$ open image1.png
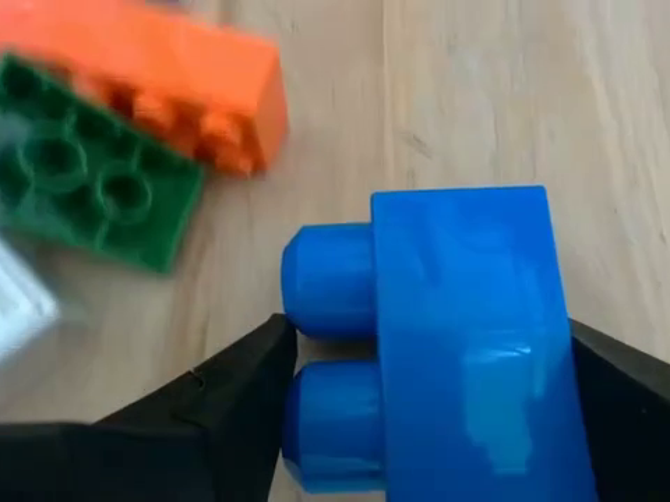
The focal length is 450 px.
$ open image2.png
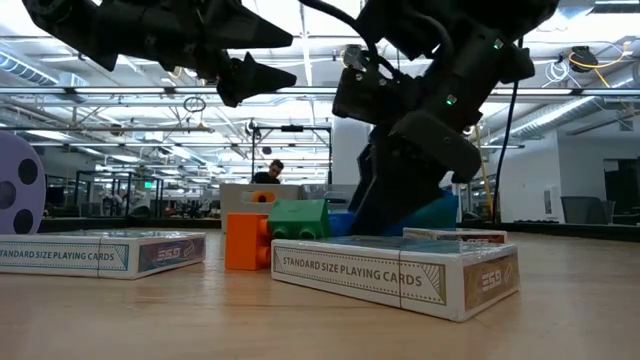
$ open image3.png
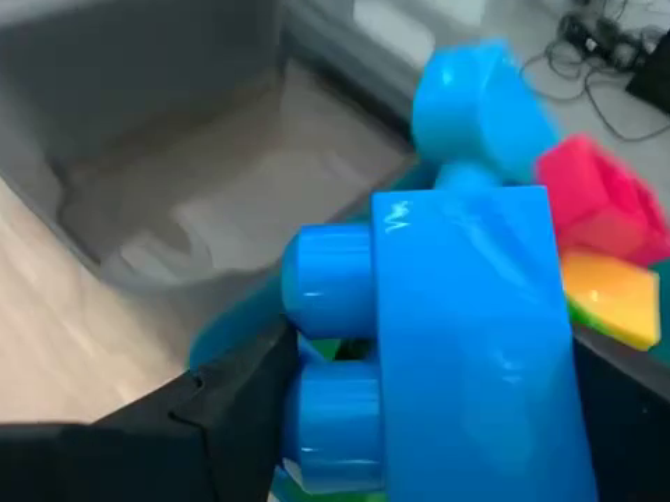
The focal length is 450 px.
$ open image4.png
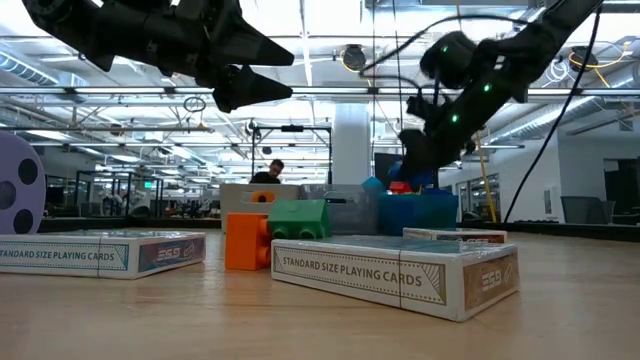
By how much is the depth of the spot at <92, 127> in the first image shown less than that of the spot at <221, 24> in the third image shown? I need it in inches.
5.7 inches
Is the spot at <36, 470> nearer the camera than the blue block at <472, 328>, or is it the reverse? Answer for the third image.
the spot at <36, 470>
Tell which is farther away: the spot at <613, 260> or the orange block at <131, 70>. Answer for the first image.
the spot at <613, 260>
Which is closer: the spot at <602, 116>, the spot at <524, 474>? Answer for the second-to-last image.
the spot at <524, 474>
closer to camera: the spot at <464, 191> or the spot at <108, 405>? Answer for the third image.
the spot at <464, 191>
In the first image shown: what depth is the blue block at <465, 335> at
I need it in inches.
3.4 inches
